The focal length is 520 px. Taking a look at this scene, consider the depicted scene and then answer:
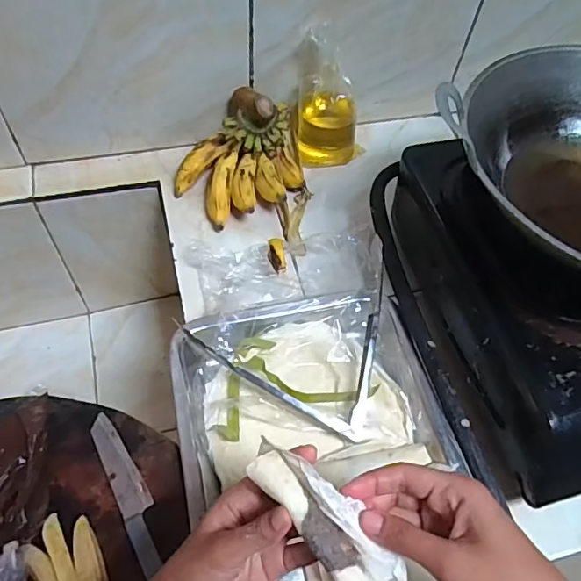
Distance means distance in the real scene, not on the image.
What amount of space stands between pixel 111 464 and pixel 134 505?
0.04m

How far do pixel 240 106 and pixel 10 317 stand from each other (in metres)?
0.52

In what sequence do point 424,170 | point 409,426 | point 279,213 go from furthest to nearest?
point 279,213 → point 424,170 → point 409,426

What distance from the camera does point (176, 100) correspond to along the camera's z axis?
0.66m

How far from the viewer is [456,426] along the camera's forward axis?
0.48 meters

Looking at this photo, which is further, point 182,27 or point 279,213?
point 279,213

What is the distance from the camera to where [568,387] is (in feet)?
1.42

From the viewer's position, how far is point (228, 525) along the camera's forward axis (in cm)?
33.8

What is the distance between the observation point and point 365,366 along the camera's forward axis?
1.651 ft

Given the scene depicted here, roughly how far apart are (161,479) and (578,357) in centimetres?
37.7

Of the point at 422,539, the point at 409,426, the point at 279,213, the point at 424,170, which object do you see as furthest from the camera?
the point at 279,213

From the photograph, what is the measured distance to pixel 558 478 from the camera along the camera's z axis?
0.42 m

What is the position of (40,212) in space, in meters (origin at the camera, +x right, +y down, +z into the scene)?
(-0.325, -0.101, 0.676)

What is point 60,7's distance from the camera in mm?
521

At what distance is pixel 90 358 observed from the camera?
846 millimetres

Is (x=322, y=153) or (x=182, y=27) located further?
(x=322, y=153)

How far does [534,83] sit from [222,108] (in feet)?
1.21

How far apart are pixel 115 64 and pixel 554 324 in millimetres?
537

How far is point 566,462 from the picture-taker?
41.9cm

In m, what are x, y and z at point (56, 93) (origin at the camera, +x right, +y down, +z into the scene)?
(-0.274, -0.230, 0.608)

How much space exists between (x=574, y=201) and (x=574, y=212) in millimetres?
14

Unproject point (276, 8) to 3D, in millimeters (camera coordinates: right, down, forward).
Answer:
(-17, -326, 601)
